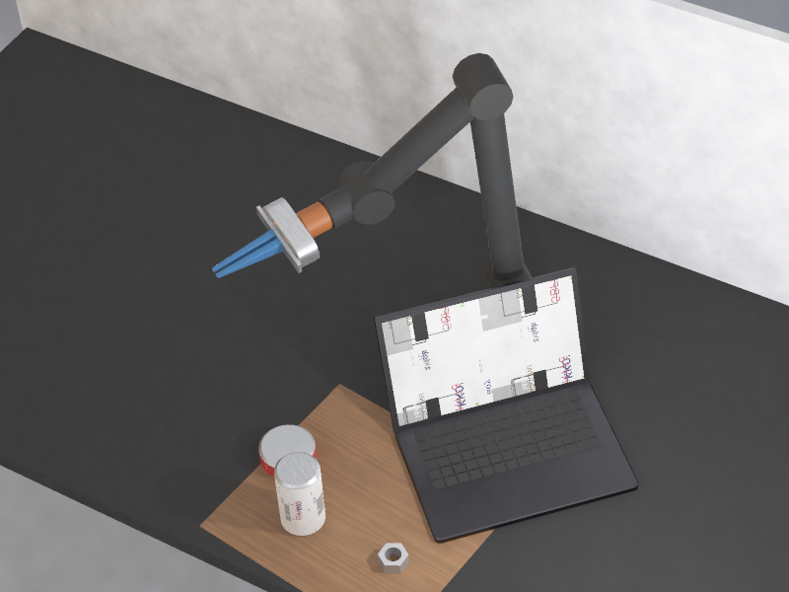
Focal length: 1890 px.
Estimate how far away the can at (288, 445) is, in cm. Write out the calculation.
Real size ≈ 8.5 cm
Edge pixels: (260, 459), (311, 435)
Size in the image = √((311 - 260)² + (459 - 435)²) = 56 px
Depth = focal length · real size / size in the image = 1890 · 8.5 / 56 = 286.9 cm
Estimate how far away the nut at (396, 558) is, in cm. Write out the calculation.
Real size ≈ 4.4 cm
Edge pixels: (378, 558), (408, 558)
Size in the image = 408 - 378 = 30 px
Depth = focal length · real size / size in the image = 1890 · 4.4 / 30 = 277.2 cm
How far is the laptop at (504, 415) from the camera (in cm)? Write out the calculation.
Real size ≈ 34.3 cm
Edge pixels: (471, 293), (532, 517)
Size in the image = √((532 - 471)² + (517 - 293)²) = 232 px
Depth = focal length · real size / size in the image = 1890 · 34.3 / 232 = 279.4 cm
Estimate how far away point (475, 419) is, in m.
2.887
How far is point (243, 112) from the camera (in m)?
3.402
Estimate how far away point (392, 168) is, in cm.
271.5
